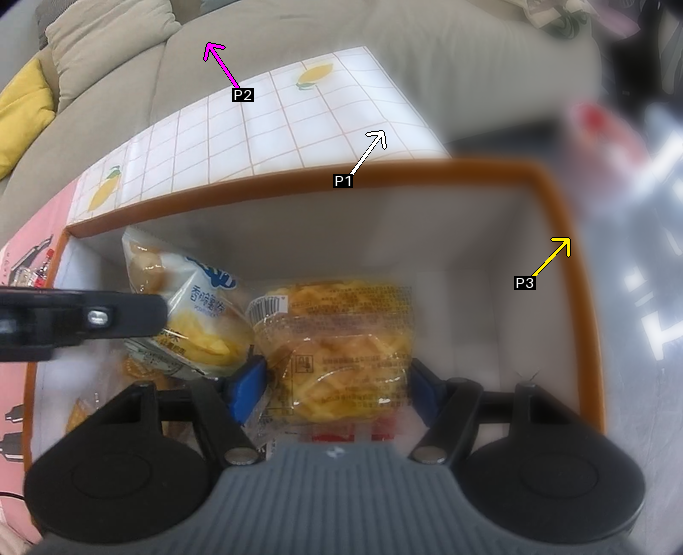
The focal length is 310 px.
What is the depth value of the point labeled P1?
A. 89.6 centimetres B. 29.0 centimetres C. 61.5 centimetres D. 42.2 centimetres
B.
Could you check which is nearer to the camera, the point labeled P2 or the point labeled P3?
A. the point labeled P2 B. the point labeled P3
B.
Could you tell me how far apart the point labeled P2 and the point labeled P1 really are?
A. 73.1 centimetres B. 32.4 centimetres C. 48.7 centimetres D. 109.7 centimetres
C.
